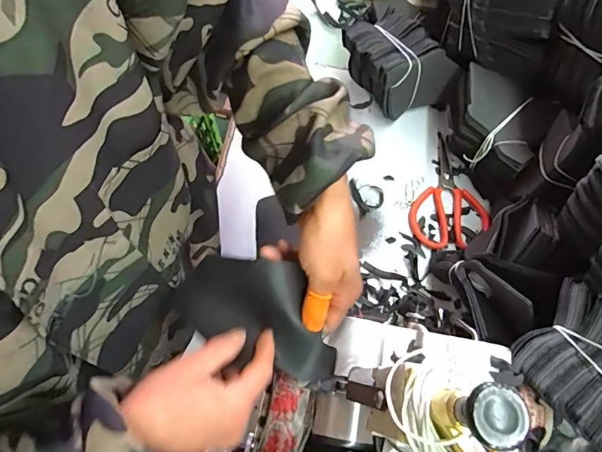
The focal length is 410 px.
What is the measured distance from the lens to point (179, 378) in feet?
0.955

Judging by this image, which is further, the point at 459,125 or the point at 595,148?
the point at 459,125

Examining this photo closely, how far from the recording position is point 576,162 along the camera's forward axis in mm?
434

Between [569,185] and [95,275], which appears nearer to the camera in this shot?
[95,275]

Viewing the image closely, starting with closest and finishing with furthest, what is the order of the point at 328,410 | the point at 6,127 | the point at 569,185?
the point at 6,127 → the point at 328,410 → the point at 569,185

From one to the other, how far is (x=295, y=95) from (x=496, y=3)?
0.343 metres

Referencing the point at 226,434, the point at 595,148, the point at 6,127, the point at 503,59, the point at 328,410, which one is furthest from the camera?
the point at 503,59

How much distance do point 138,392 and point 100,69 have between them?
0.210 metres

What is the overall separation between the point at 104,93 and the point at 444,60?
1.545ft

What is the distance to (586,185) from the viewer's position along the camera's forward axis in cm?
38.4

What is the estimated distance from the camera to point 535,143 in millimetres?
505

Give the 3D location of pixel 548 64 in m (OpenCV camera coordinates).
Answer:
(0.305, -0.198, 0.482)

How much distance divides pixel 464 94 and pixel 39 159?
19.82 inches

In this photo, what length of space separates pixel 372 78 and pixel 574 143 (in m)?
0.274

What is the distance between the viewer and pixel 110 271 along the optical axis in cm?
30.9

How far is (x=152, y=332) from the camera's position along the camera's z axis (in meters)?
0.386

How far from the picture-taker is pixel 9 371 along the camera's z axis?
0.248 m

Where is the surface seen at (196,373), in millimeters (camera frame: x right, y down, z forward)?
(-75, 106, 298)

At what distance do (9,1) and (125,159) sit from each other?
0.111 metres

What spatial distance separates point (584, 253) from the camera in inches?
15.43

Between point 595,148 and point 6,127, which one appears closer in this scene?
point 6,127

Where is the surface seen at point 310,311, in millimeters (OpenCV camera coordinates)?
(9, 71, 340)

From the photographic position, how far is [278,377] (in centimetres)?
37.1
